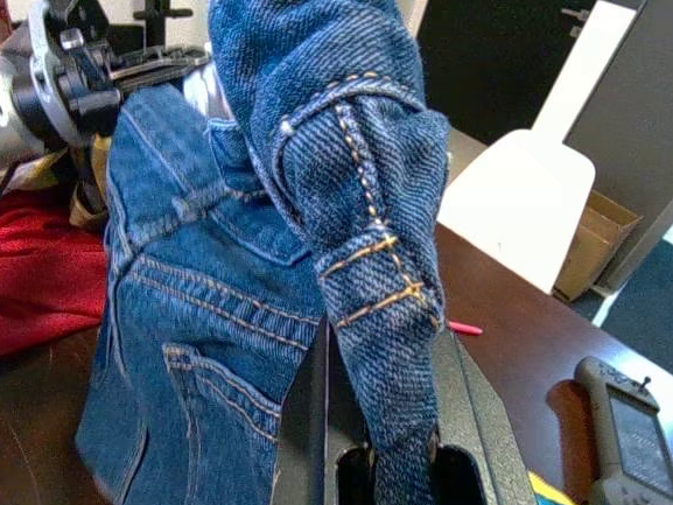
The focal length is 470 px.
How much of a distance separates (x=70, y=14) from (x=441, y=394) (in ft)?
1.151

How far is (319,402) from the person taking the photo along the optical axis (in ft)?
0.232

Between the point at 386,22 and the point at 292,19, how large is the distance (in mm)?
19

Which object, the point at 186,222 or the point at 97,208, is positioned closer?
the point at 186,222

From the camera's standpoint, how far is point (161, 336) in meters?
0.158

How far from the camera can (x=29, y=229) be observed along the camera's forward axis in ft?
1.555

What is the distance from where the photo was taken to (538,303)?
680mm

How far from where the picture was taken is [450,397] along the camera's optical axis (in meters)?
0.071

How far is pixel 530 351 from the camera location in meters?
0.594

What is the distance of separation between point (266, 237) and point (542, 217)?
1.100m

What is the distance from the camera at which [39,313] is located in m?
0.453

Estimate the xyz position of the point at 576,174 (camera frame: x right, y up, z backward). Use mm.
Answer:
(559, 182, -1088)

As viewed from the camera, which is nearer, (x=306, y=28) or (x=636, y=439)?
(x=306, y=28)

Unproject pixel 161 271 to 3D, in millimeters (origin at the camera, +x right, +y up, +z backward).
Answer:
(-59, -6, -160)

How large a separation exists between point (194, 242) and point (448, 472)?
114 mm

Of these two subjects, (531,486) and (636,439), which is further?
(636,439)

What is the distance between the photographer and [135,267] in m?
0.169

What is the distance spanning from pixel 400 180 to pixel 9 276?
499 mm

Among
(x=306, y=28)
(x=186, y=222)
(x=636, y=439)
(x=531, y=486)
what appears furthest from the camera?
(x=636, y=439)

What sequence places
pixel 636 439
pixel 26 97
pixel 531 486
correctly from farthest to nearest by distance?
pixel 636 439, pixel 26 97, pixel 531 486

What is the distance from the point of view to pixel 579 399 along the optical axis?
1.795 ft

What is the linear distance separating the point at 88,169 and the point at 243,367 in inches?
14.80

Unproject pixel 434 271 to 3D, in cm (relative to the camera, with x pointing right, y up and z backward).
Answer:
(1.5, -0.3, -7.2)
